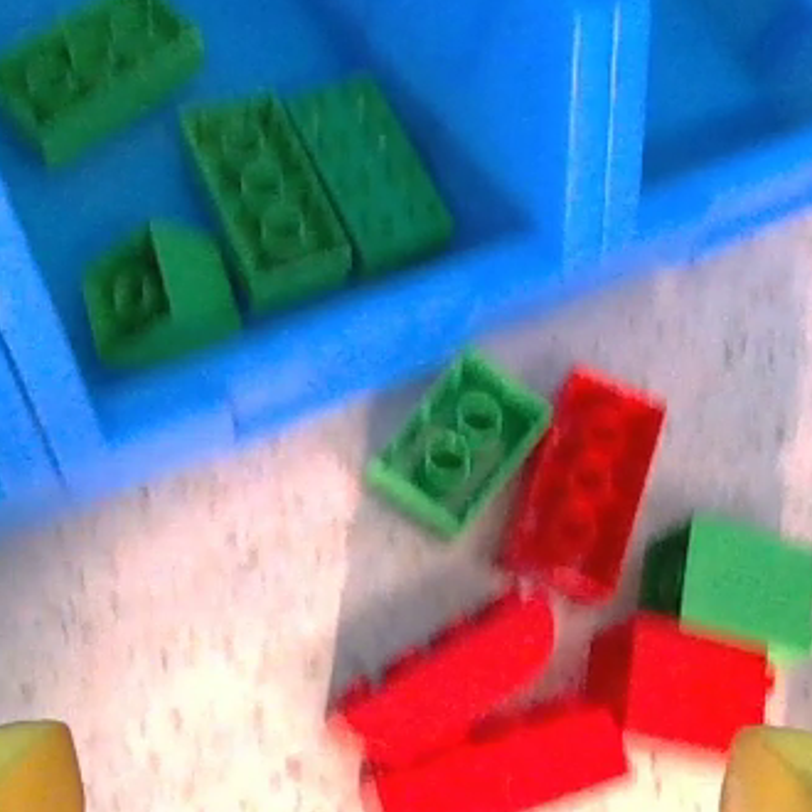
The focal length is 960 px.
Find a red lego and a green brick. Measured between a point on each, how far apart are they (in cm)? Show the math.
Red lego: at (569, 532), depth: about 27.3 cm
Green brick: at (252, 163), depth: about 29.0 cm
Gap in the image plane: about 14.4 cm
Depth gap = 29.0 - 27.3 = 1.7 cm
Distance = sqrt(gap in the image plane^2 + depth gap^2) = sqrt(14.4^2 + 1.7^2) = 14.5 cm
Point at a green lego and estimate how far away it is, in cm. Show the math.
Location: (94, 72)
Edge pixels: (65, 18), (131, 122)
Span in pixels = sqrt((131 - 65)^2 + (122 - 18)^2) = 123 px
Real span: about 3.7 cm
Depth = focal length * real span / span in pixels = 960 * 3.7 / 123 = 28.9 cm
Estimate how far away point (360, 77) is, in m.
0.313
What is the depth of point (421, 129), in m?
0.303
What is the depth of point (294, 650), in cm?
26.6
